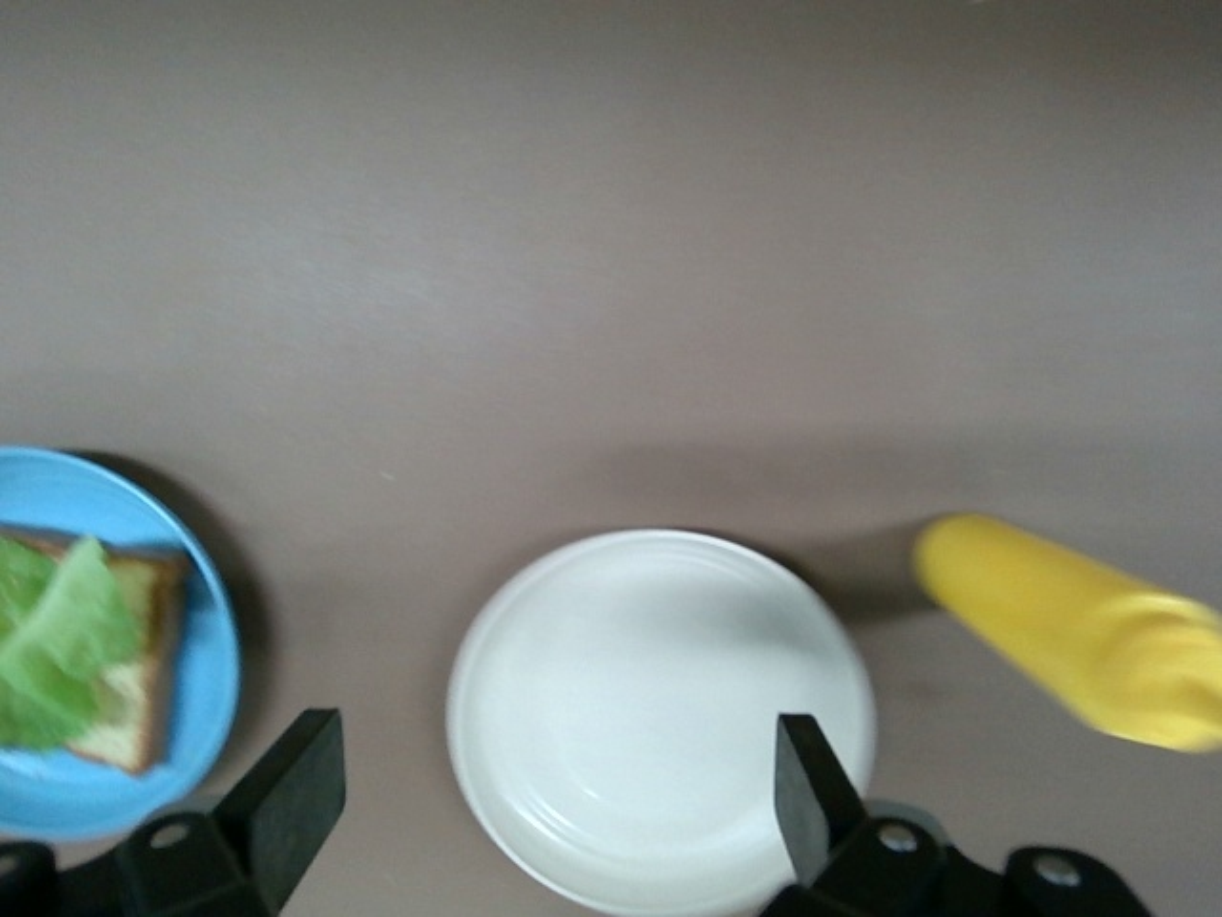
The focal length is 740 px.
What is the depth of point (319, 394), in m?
0.36
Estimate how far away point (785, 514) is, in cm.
35.5
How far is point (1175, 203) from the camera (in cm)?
33.1
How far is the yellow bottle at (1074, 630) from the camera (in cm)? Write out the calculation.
Real size ~ 4.7 cm
Edge pixels: (1049, 692), (1101, 565)
Apparent size = sqrt((1101 - 1049)**2 + (692 - 565)**2) = 137 px
Depth = focal length * real size / apparent size = 740 * 4.7 / 137 = 25.4 cm
